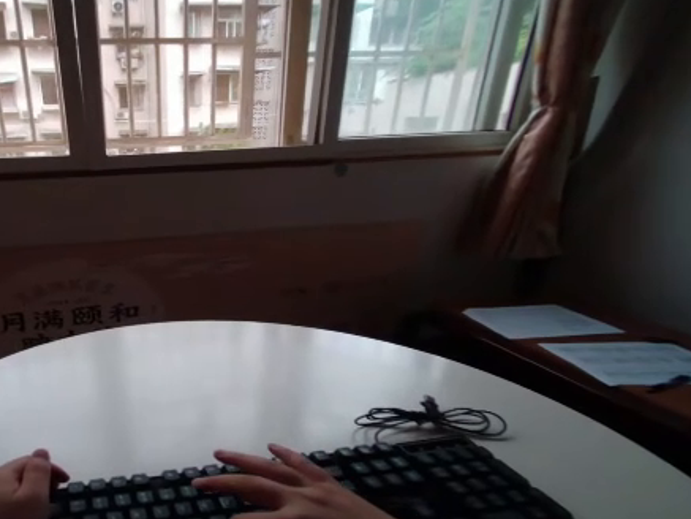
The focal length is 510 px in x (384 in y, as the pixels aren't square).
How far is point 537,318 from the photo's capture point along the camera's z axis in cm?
172.3

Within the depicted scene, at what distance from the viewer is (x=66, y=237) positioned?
1278 mm

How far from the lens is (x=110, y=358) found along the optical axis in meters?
1.796

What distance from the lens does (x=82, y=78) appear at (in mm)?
1167

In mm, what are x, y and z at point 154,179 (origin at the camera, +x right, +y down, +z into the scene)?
(-519, -315, 1396)

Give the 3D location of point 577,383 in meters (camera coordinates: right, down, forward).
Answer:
(0.467, 0.370, 1.413)

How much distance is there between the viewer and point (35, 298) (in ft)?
4.165

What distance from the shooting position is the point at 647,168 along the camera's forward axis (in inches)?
82.55

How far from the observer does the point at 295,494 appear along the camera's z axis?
0.353m

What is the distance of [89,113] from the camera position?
3.979ft

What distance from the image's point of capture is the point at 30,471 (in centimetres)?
34.0

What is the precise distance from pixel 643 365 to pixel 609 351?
7.0 cm

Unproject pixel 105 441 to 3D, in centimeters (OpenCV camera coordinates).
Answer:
(-82.7, 89.9, 167.0)
